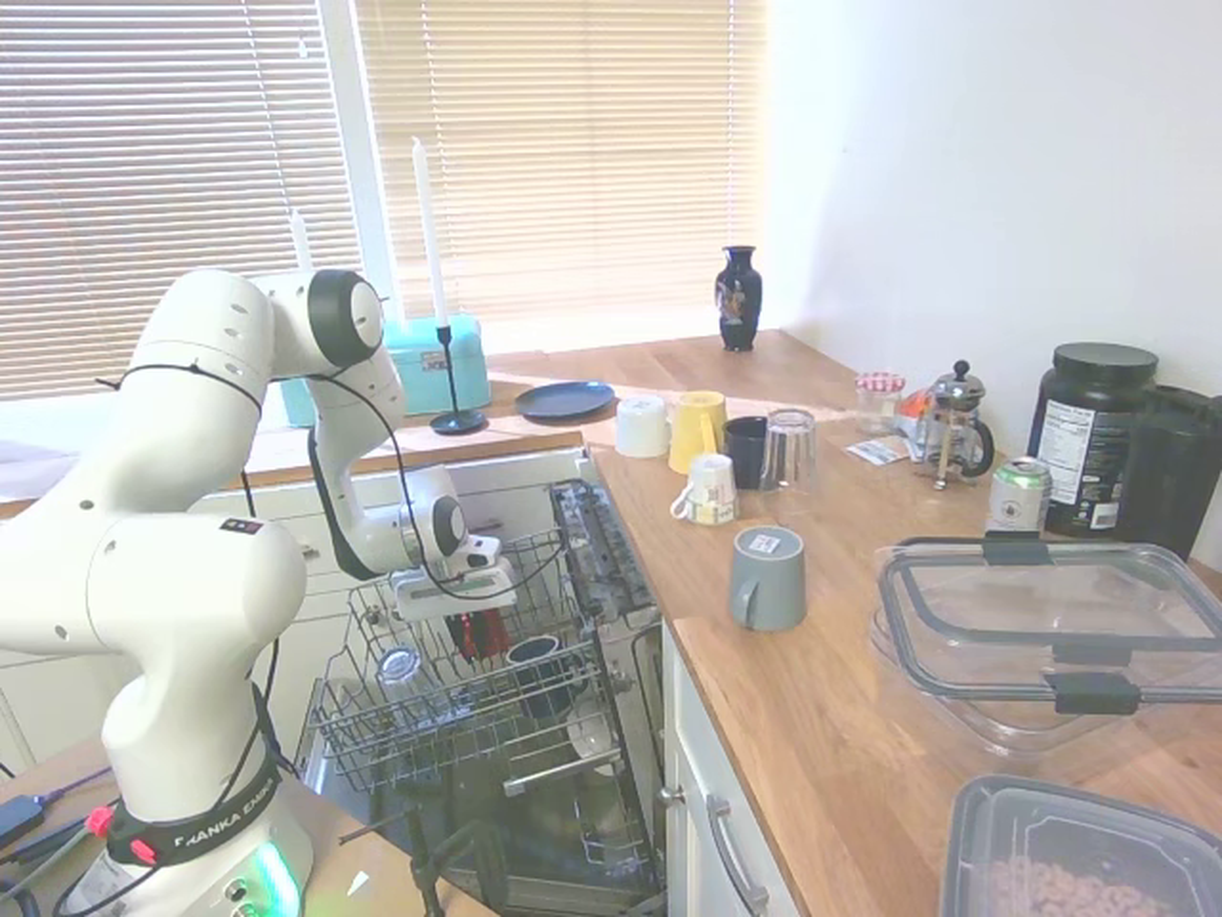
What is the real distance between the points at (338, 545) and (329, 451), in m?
0.16
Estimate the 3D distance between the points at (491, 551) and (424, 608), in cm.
15.3
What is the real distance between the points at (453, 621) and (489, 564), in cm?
13.1
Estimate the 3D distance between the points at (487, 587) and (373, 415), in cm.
39.7
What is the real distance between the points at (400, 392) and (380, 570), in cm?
29.1
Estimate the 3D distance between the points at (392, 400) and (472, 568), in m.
0.36
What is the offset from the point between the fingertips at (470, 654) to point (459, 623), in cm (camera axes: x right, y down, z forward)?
-1.4, -5.7, -2.4
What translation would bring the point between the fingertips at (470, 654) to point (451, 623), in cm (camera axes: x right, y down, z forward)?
-2.6, -5.8, -2.8
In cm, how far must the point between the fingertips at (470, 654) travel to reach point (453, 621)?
7.2
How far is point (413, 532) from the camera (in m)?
1.05
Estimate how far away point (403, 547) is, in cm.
105.2
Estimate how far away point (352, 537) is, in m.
1.03
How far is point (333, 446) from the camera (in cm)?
94.8
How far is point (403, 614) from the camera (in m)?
1.22
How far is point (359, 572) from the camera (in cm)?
105.4
